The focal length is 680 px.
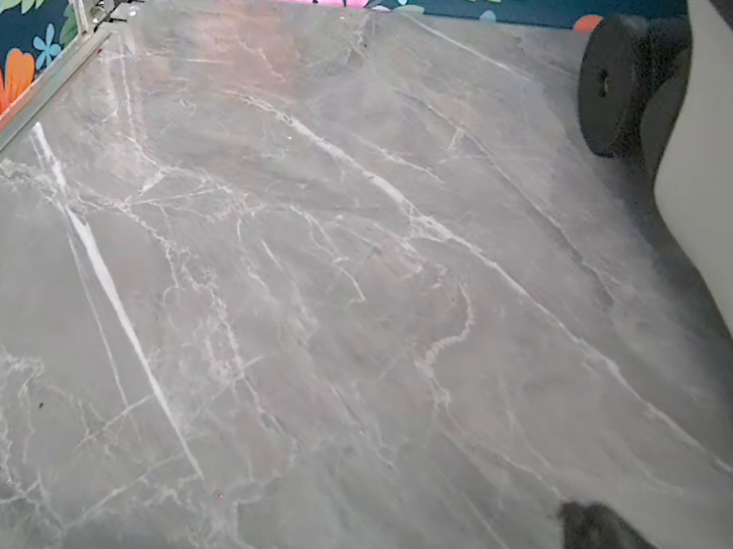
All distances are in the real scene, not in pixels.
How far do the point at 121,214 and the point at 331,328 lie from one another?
11.2 cm

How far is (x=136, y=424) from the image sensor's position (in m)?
0.226

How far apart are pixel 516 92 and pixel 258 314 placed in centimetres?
20.0

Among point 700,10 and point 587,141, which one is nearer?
point 700,10

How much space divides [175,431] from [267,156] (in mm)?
145

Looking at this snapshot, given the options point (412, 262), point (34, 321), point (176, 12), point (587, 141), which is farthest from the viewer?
point (176, 12)

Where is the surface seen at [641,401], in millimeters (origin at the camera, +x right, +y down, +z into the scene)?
(86, 36, 251)

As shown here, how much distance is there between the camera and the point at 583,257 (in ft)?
0.966

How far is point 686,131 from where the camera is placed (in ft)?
0.806

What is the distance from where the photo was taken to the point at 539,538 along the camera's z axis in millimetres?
217

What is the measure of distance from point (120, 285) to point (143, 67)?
171 mm

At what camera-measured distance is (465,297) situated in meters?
0.275

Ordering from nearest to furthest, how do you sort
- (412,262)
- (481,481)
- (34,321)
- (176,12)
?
(481,481)
(34,321)
(412,262)
(176,12)

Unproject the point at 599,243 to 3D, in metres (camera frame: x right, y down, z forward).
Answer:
(0.092, -0.014, 0.301)

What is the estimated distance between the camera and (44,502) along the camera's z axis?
0.674ft

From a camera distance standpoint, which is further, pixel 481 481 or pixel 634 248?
pixel 634 248

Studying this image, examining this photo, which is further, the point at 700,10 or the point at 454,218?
the point at 454,218

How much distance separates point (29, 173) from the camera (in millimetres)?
310

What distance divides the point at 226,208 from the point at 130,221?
0.044 meters

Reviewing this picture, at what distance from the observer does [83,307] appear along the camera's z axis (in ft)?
0.840

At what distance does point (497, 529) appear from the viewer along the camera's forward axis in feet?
0.711

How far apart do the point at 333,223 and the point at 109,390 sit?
0.380 feet

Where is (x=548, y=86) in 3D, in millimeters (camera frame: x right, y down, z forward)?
(96, -98, 383)
